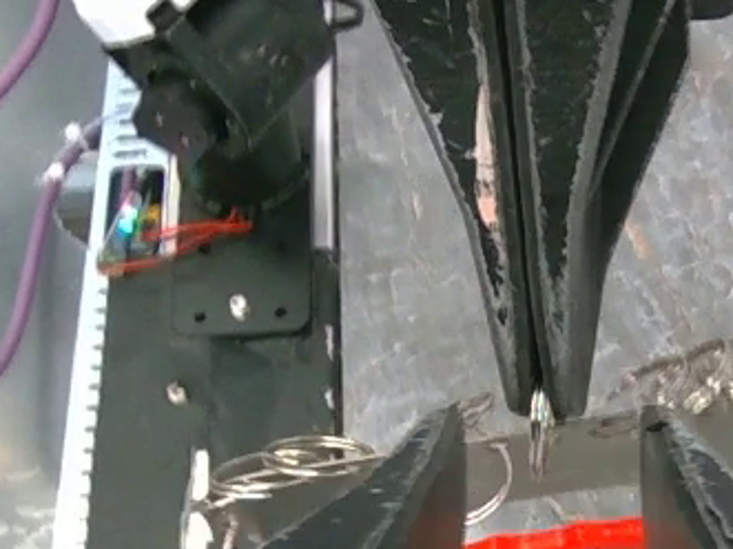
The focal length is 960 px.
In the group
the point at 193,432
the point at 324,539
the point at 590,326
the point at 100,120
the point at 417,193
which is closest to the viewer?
the point at 324,539

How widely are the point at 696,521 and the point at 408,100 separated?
50.1 centimetres

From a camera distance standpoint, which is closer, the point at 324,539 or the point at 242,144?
the point at 324,539

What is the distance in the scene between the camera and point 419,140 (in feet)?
1.845

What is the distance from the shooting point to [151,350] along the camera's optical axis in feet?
1.672

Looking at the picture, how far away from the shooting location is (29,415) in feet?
1.644

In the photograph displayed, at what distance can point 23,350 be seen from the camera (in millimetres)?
519

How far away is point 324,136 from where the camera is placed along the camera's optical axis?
0.567 m

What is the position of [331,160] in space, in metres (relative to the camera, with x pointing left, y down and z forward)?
(0.017, -0.064, 0.560)

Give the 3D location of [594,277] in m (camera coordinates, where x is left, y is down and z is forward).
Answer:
(-0.041, 0.000, 0.168)

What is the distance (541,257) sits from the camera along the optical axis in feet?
0.499

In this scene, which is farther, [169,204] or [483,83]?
[169,204]

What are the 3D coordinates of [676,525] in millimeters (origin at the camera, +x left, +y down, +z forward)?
(-35, 29, 105)

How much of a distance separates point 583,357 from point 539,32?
6.0 centimetres

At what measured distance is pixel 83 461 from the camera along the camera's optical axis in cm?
48.7

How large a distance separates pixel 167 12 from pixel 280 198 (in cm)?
14.0

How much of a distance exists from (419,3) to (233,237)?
0.398m

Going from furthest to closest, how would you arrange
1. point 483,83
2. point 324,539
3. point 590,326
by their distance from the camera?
point 590,326, point 483,83, point 324,539

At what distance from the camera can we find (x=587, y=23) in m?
0.131

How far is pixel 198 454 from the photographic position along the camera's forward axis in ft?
1.578

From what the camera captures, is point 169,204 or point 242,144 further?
point 169,204

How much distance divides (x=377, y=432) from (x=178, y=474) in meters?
0.095

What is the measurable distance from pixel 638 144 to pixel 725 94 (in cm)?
42.7
